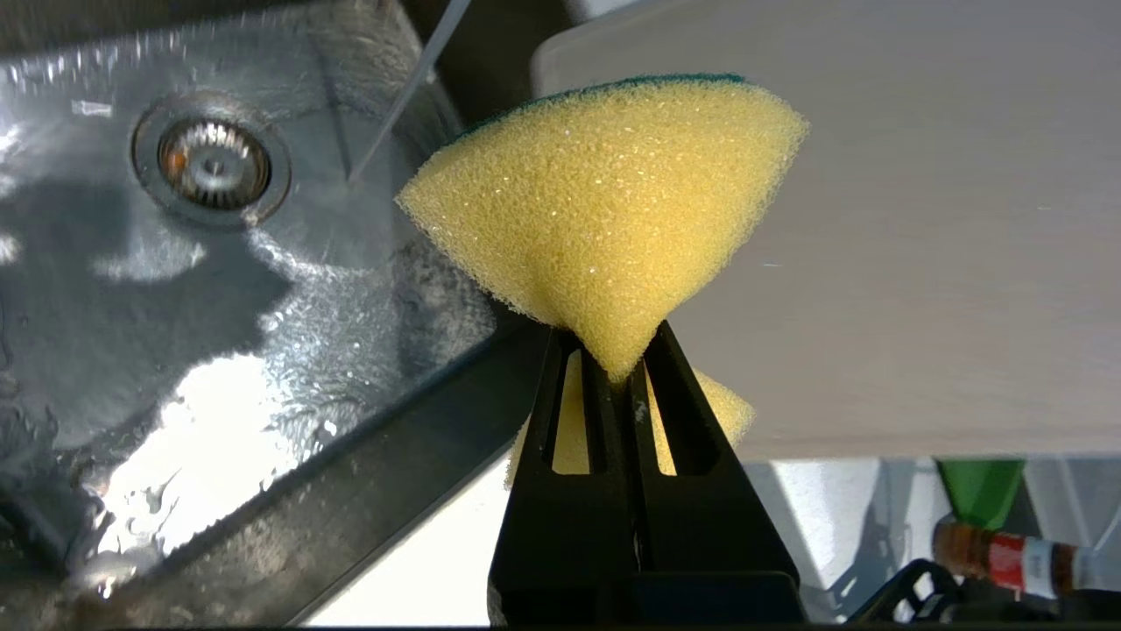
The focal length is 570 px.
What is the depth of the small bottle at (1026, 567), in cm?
65.4
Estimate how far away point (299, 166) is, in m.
0.52
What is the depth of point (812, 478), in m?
0.60
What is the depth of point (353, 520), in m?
0.50
